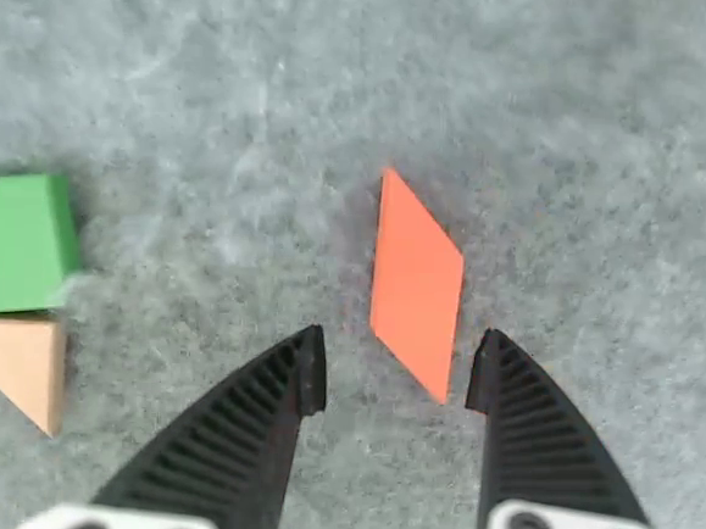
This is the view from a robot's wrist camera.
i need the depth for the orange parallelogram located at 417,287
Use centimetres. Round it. 17 cm
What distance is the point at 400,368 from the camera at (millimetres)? 181 mm
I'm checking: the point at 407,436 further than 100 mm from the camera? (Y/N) Y
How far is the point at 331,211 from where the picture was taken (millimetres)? 165 mm
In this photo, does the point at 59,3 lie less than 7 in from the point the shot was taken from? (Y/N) Y
